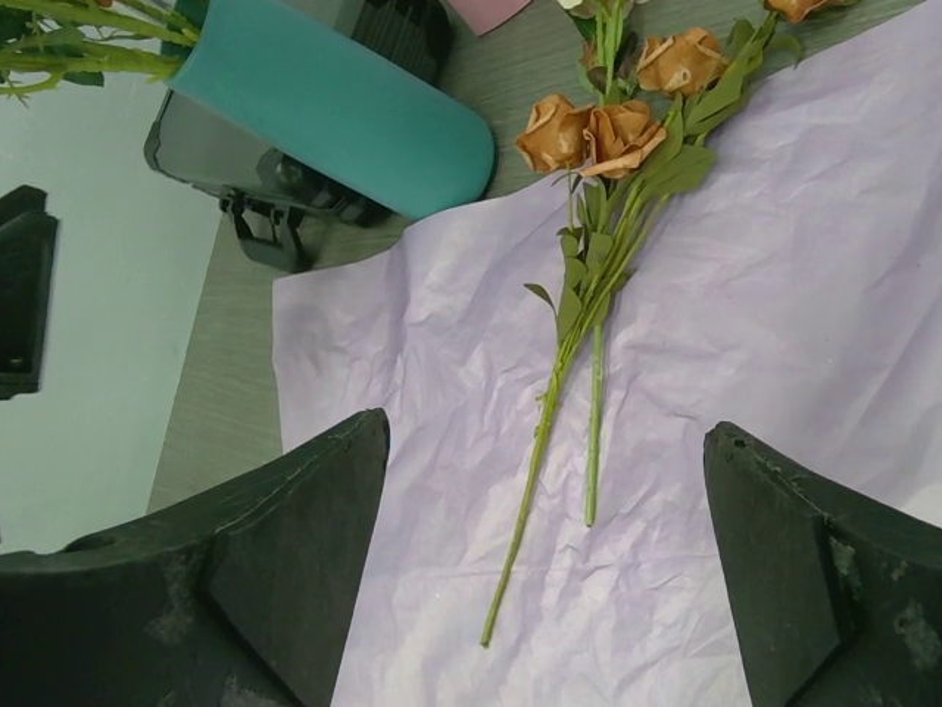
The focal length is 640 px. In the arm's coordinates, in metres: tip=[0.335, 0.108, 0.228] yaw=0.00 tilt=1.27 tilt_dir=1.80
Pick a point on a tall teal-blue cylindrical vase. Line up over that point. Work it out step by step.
Tall teal-blue cylindrical vase: at (277, 72)
Going straight down, the gripper lands at: (804, 497)
Gap right in the image ≈ -0.222 m
Gap up in the image ≈ 0.241 m
Image right, in the arm's axes = (cos(yaw), sin(yaw)) = (cos(0.00), sin(0.00)) = (1.000, 0.000)
Image up, in the arm's axes = (-sin(yaw), cos(yaw)) = (0.000, 1.000)
Move = gap right × image right + gap up × image up = -0.222 × (1.000, 0.000) + 0.241 × (0.000, 1.000) = (-0.222, 0.241) m
Target = tip + move = (0.335, 0.108) + (-0.222, 0.241) = (0.113, 0.349) m
Distance to move = √((-0.222)² + 0.241²) = 0.328 m
Lined up before moving (within 0.02 m)? 0.328 ≥ 0.02, so no
